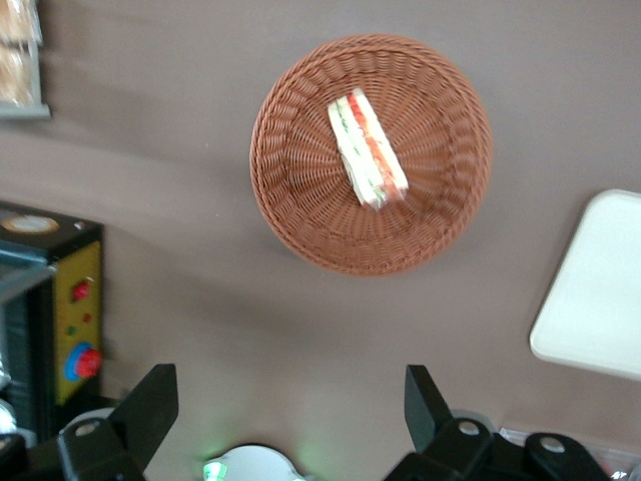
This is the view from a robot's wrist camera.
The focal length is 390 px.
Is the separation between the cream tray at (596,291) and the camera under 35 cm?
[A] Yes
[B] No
B

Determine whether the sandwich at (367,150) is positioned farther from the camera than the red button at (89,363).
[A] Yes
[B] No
B

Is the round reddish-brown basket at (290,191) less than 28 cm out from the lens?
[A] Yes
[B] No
B

